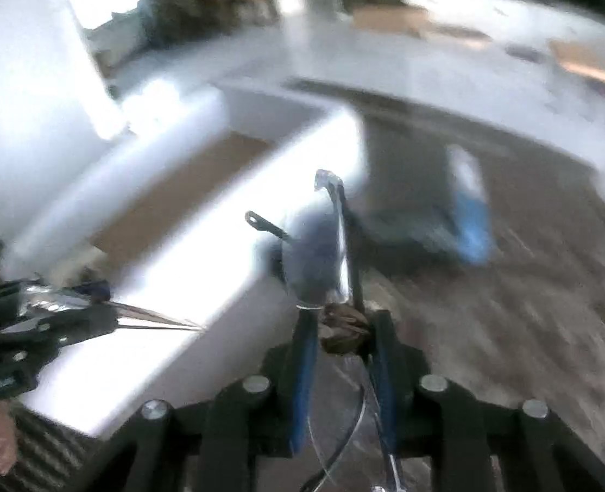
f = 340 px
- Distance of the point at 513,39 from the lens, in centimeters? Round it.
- approximately 189 cm
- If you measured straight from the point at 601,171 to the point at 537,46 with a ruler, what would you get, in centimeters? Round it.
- approximately 254 cm
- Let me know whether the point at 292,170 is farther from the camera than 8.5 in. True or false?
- true
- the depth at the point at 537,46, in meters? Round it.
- approximately 1.77 m
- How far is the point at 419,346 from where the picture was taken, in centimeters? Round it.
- approximately 28 cm
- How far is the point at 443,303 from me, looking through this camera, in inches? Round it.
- approximately 12 in
